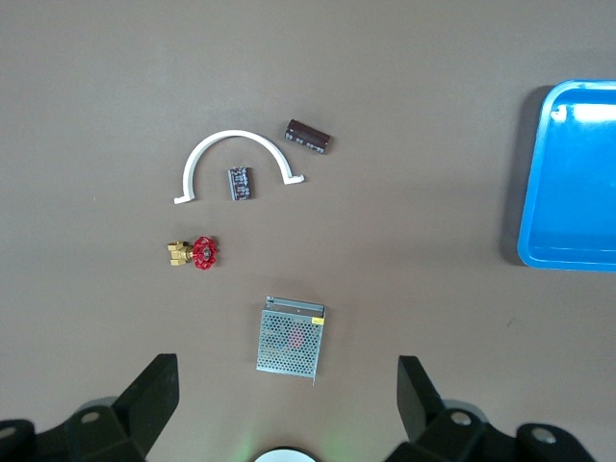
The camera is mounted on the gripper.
Does the capacitor at pixel (308, 135) lie farther from the camera than the surface at (214, 441)? Reply YES or NO. NO
Depth estimate for the surface at (261, 222), please. (Unit: centimeters) Tell me briefly. Approximately 59.2 cm.
How much distance lies between the blue tray at pixel (531, 192) and the red valve at pixel (197, 252), point to point in centimeters? Tell me briefly. They're about 49.1 cm apart.
What is the distance between the camera and the red valve at pixel (197, 252) in centimeters? Tell me briefly. I'd say 57.2 cm.
